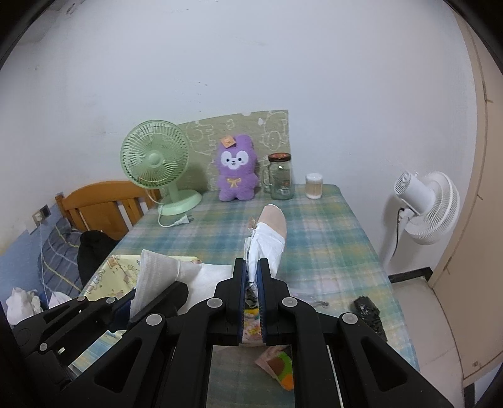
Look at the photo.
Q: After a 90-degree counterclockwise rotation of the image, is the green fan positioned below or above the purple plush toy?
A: Below.
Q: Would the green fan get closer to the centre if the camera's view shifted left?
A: Yes.
